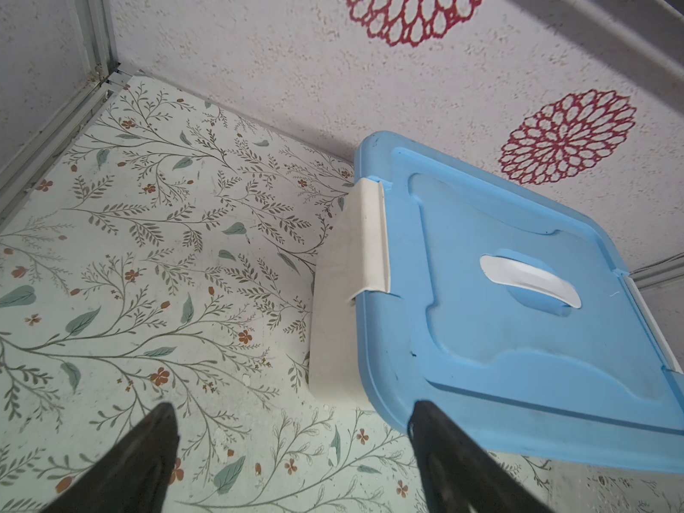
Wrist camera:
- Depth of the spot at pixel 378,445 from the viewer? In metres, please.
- 0.333 metres
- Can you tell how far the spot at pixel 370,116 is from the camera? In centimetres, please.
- 50.5 centimetres
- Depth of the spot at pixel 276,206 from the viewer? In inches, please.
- 16.3 inches
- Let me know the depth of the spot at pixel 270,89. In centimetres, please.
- 46.7 centimetres
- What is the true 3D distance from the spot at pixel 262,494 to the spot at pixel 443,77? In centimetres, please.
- 54.6 centimetres
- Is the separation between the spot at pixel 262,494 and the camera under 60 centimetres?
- Yes
